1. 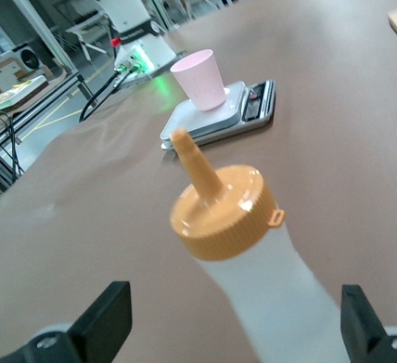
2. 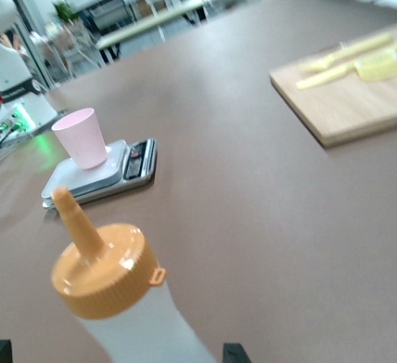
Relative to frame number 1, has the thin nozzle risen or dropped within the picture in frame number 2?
dropped
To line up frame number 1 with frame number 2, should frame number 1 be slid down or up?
down
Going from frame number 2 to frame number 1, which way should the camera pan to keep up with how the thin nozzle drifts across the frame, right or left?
right
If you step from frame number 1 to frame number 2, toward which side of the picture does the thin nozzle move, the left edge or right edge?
left edge
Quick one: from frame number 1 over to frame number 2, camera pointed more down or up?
up
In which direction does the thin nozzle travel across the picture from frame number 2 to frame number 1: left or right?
right
